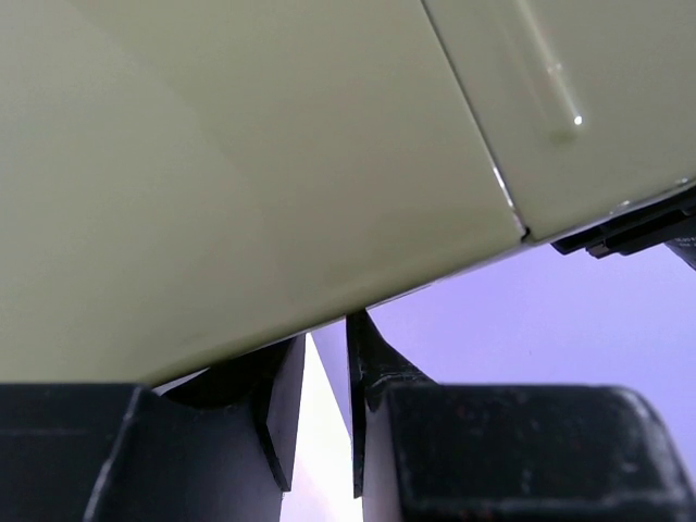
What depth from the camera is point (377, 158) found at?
0.056 m

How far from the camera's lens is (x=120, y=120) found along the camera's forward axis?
6.2 centimetres

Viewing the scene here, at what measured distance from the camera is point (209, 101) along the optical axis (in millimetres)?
60

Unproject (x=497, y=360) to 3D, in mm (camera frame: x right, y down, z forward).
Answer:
(233, 141, 628)

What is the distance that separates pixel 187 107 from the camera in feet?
0.199

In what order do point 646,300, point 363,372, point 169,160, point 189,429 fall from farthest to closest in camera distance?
1. point 646,300
2. point 363,372
3. point 169,160
4. point 189,429

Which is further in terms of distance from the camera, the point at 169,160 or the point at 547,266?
the point at 547,266

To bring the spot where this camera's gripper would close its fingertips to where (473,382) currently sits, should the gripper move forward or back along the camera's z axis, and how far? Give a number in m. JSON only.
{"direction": "forward", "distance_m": 0.482}

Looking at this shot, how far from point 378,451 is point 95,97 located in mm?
64

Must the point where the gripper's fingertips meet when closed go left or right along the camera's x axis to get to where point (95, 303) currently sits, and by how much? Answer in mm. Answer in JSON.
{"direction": "left", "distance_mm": 30}

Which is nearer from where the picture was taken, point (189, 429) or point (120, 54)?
point (189, 429)

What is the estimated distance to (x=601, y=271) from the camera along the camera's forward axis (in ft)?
1.983

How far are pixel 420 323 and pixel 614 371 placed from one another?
0.278 m

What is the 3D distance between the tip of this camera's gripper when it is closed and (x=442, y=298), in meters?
0.526

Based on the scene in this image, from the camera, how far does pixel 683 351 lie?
57.3 cm

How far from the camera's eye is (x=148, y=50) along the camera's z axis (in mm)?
62

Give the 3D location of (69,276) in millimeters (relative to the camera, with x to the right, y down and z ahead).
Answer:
(-40, 2, 63)

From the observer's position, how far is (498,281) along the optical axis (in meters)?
0.636

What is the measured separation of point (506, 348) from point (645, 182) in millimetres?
626

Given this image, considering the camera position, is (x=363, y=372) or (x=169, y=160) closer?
(x=169, y=160)

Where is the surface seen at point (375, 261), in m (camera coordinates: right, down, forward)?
(0.005, 0.000, 0.057)

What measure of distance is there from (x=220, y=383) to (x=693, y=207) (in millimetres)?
203

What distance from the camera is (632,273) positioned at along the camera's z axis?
59.4 cm

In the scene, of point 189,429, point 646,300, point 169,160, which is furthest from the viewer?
point 646,300

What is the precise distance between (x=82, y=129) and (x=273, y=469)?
57 millimetres

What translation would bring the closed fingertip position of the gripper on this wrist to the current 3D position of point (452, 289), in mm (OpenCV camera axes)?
(177, 21, 498)
